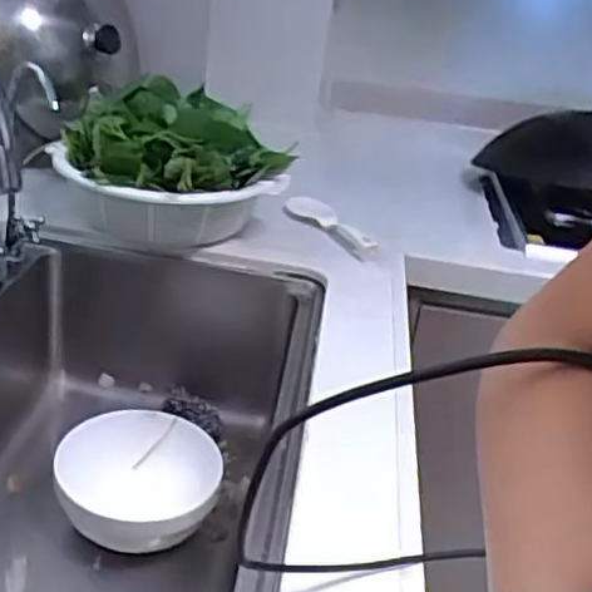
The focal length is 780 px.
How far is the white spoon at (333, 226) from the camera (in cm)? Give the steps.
Opposite edges: (287, 199), (375, 253)
Real span across the line of sight ≈ 14.1 cm
Apparent span = √((375 − 287)² + (253 − 199)²) = 103 px
Distance from the camera = focal length × real span / apparent span = 780 × 14.1 / 103 = 106.8 cm
